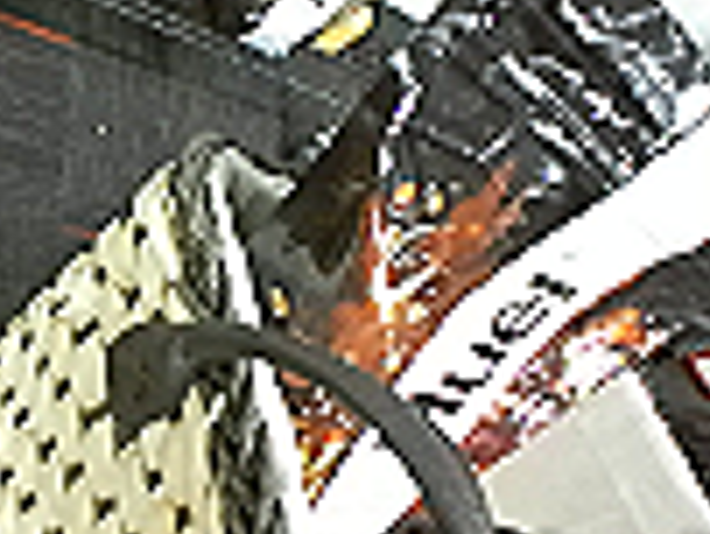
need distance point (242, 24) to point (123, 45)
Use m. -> About 0.268 metres.
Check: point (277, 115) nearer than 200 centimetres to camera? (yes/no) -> yes
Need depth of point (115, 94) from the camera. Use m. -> About 0.947 metres from the camera.
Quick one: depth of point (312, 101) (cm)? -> It's roughly 128.1 centimetres from the lens.
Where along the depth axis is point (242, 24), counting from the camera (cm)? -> Looks like 82.5 centimetres.
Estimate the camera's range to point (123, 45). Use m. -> Maybe 0.980 metres.
